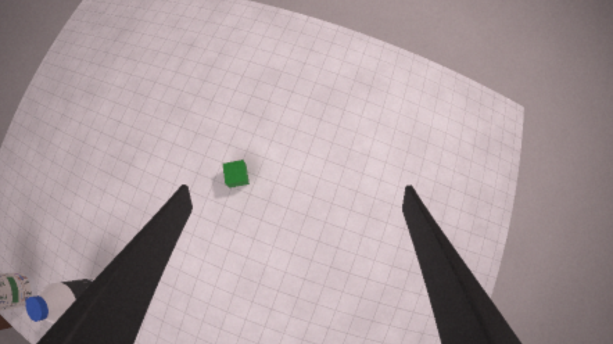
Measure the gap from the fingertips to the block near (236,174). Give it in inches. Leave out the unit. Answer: 10.9
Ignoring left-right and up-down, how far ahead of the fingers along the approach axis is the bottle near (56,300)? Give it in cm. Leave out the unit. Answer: 4.1
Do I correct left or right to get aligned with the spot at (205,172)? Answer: left
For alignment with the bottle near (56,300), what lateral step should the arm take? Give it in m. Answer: 0.297 to the left
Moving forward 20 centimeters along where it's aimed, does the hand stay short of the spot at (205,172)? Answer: yes
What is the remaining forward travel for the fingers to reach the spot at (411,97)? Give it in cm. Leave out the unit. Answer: 35.6
